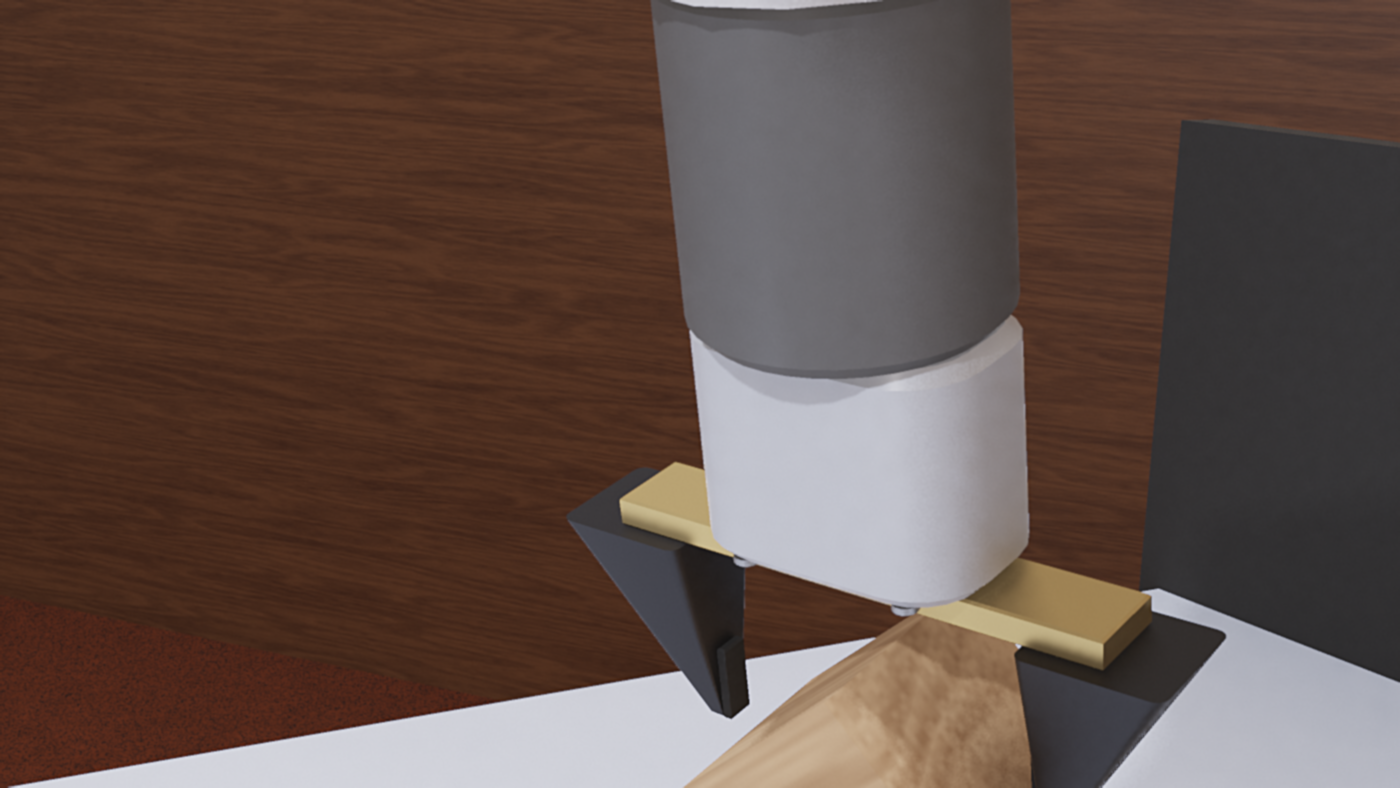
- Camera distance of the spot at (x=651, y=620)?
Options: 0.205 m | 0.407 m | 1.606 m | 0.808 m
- 0.407 m
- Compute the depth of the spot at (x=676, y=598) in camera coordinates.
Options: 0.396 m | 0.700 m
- 0.396 m
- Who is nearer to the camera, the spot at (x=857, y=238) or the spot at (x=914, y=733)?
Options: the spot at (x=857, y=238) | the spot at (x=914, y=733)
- the spot at (x=857, y=238)
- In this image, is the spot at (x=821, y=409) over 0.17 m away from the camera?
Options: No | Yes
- Yes
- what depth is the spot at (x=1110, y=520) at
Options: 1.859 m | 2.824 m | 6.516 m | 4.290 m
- 2.824 m
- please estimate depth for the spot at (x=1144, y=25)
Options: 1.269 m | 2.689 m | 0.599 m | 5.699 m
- 2.689 m
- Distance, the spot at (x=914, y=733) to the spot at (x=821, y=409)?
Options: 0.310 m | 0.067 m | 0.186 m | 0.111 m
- 0.067 m
